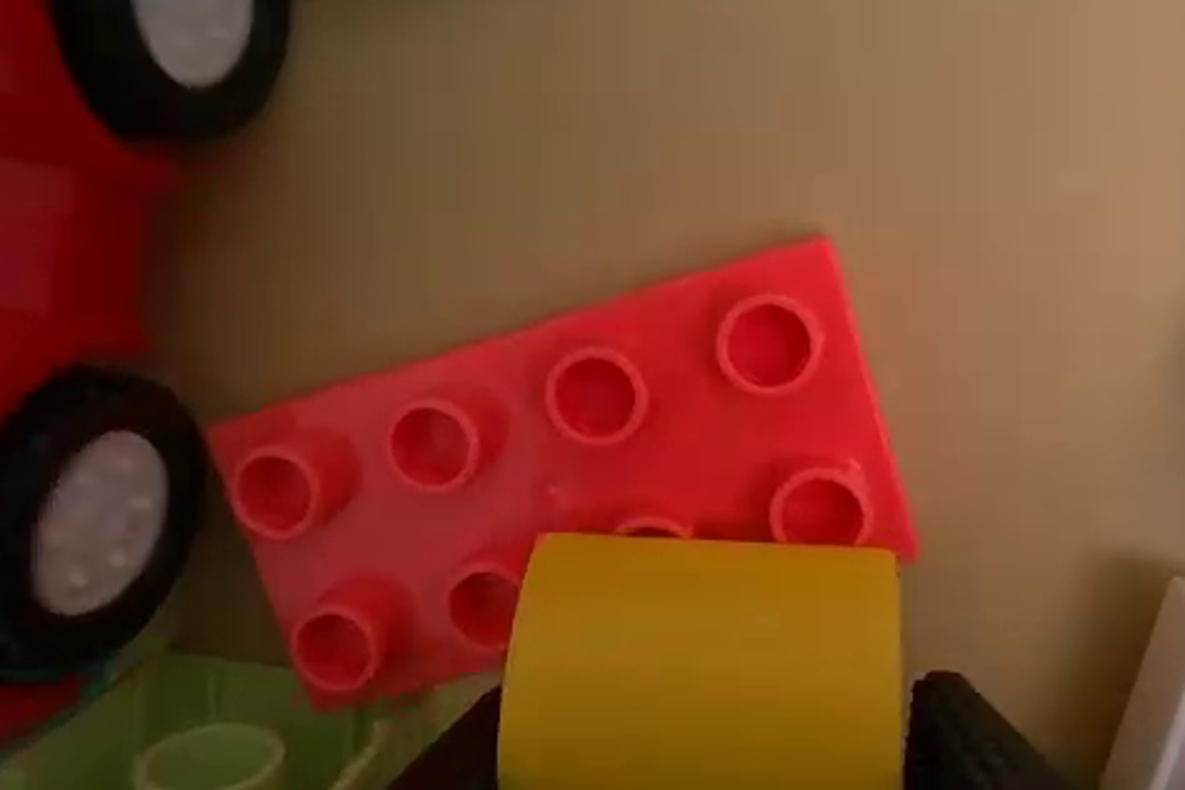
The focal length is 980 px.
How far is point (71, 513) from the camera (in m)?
0.079
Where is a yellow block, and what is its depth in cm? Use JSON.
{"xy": [703, 711], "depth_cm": 7.7}
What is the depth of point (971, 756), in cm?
7.5
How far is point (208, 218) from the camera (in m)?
0.104
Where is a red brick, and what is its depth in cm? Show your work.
Pixel: (593, 393)
Edge pixels: (260, 574), (871, 394)
Apparent span = √((871 - 260)² + (574 - 394)²) = 637 px
Real span ≈ 6.2 cm
Distance = focal length × real span / apparent span = 980 × 6.2 / 637 = 9.5 cm
